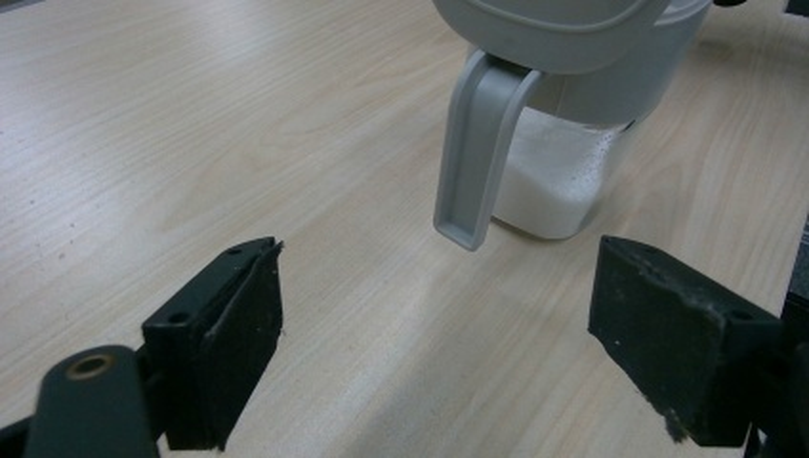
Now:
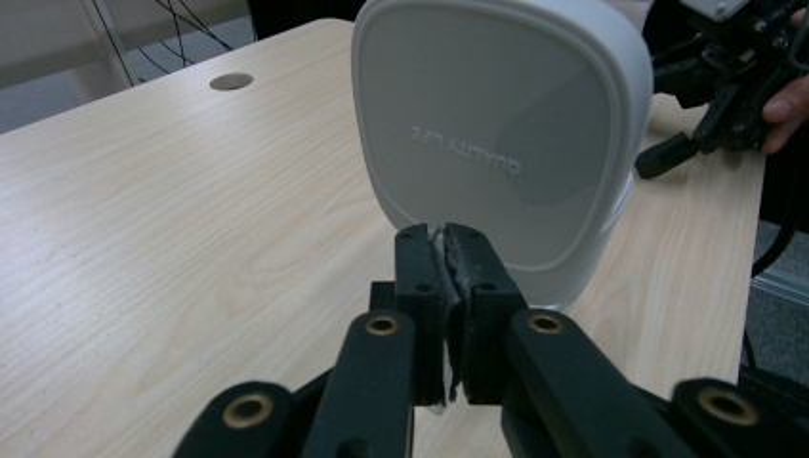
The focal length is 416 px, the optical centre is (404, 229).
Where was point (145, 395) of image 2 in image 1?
[170, 233]
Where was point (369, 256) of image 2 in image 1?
[400, 125]
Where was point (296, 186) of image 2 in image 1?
[325, 60]
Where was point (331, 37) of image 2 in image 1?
out of view
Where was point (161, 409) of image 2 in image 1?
[186, 245]
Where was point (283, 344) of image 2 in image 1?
[309, 197]
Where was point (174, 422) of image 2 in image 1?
[199, 257]
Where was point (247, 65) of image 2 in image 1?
out of view
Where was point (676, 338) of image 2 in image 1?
[731, 213]
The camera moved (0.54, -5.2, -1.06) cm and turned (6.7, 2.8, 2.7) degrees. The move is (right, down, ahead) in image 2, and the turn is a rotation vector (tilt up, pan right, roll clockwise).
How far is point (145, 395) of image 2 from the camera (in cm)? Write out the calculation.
Same point in image 1: (170, 233)
Lens distortion: small
With the camera's turn undone = (170, 233) rotated by (-6.7, -2.8, -2.7) degrees = (142, 295)
Disparity in y = 295 − 395 = -100 px
Pixels from centre = 295 − 229 = 66 px
Depth = (focal length × move down − pixels from centre × move ahead) ÷ disparity = (416 × (-5.2) − 66 × (-1.06)) ÷ (-100) = (-2163.2 − (-69.96)) ÷ (-100) = -2093.24 ÷ (-100) = 20.9 cm
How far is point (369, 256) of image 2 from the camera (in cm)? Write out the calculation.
Same point in image 1: (400, 125)
Lens distortion: small
With the camera's turn undone = (400, 125) rotated by (-6.7, -2.8, -2.7) degrees = (376, 176)
Disparity in y = 176 − 256 = -80 px
Pixels from centre = 176 − 229 = -53 px
Depth = (focal length × move down − pixels from centre × move ahead) ÷ disparity = (416 × (-5.2) − (-53) × (-1.06)) ÷ (-80) = (-2163.2 − 56.18) ÷ (-80) = -2219.38 ÷ (-80) = 27.7 cm
